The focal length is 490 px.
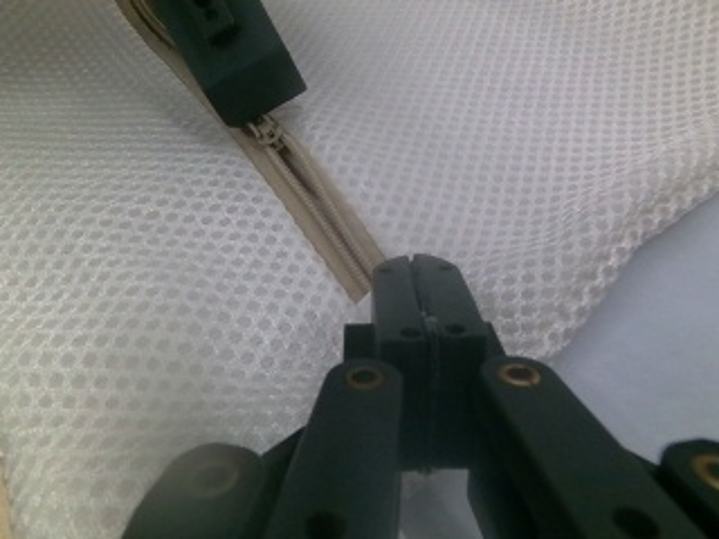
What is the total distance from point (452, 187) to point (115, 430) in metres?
0.087

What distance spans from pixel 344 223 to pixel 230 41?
0.044 metres

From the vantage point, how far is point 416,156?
0.126 meters

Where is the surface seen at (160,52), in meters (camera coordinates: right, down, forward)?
(-0.060, -0.065, 0.147)

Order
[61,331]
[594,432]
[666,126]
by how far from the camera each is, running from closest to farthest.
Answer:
1. [594,432]
2. [61,331]
3. [666,126]

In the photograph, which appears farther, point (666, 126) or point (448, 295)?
point (666, 126)

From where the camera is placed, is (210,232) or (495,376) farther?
(210,232)

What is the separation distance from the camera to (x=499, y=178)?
122 mm

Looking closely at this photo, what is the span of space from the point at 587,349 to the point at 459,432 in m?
0.054

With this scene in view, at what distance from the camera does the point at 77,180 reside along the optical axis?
0.104m

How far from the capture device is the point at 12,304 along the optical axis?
0.087m

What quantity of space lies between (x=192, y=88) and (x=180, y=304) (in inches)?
2.89

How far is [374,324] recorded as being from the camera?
8.0 cm

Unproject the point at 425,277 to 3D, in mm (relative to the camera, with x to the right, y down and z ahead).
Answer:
(12, 1, 90)

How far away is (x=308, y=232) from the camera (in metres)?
0.102

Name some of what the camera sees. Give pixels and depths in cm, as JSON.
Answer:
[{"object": "zipper slider", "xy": [257, 126], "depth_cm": 12.0}]

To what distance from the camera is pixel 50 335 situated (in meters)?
0.083

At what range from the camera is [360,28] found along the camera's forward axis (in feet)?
0.582
